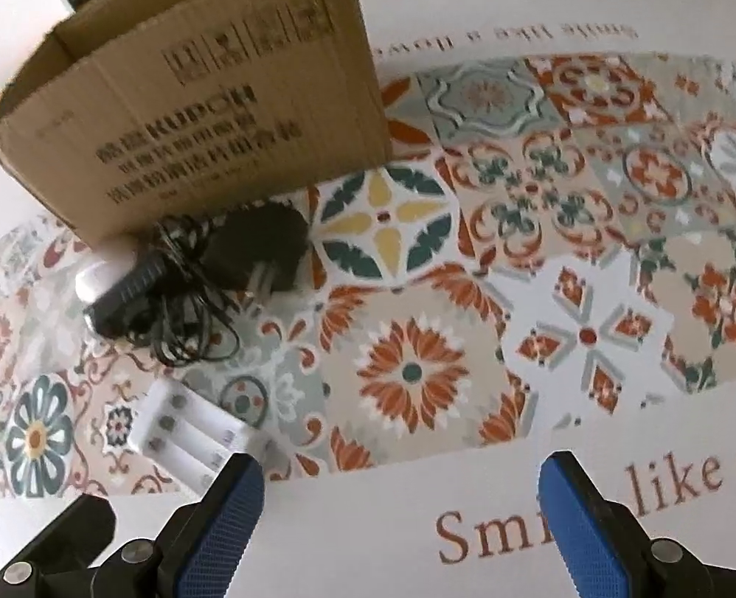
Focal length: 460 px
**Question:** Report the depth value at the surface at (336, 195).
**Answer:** approx. 28.9 centimeters

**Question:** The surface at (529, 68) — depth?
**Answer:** approx. 32.1 centimeters

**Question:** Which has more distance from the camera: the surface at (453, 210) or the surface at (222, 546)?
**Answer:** the surface at (453, 210)

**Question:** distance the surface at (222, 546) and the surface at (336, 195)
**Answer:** approx. 23.7 centimeters

